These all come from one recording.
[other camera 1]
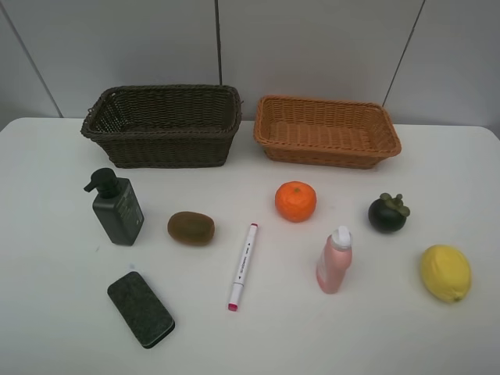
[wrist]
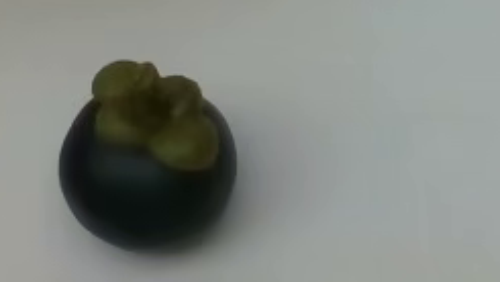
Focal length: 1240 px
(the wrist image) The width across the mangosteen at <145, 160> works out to 59 millimeters.
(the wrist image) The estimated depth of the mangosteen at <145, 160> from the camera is 411 millimeters.
